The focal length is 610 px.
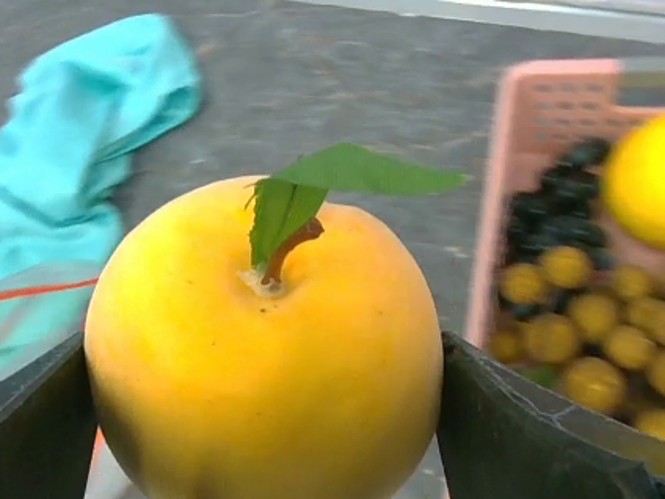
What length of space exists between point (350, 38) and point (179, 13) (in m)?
0.196

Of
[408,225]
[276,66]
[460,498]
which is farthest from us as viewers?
[276,66]

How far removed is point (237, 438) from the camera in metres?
0.100

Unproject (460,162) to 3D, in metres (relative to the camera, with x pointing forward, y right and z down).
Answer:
(0.475, 0.095, -0.065)

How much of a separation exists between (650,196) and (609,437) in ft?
1.050

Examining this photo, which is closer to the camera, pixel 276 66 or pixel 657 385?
pixel 657 385

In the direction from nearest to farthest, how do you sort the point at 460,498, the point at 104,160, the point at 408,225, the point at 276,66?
the point at 460,498 → the point at 408,225 → the point at 104,160 → the point at 276,66

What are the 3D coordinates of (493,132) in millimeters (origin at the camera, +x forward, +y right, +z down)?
(482, 121, -89)

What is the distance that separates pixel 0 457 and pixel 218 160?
45.9cm

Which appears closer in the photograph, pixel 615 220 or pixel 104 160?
pixel 615 220

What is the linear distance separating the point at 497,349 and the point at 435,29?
1.008ft

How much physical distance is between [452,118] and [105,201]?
0.305 metres

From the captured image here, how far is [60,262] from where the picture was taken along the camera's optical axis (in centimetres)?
48.9

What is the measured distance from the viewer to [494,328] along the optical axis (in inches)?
14.20

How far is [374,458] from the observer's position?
108 millimetres

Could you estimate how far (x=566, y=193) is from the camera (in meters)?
0.397

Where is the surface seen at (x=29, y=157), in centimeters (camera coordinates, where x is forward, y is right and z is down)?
(48.7, -25.2, -7.6)

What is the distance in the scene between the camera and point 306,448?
0.102 metres

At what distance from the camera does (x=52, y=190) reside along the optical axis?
481mm

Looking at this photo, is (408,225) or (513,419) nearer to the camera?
(513,419)

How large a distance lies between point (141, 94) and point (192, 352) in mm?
495

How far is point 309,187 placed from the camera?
3.98 inches

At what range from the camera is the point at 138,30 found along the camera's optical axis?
599 millimetres
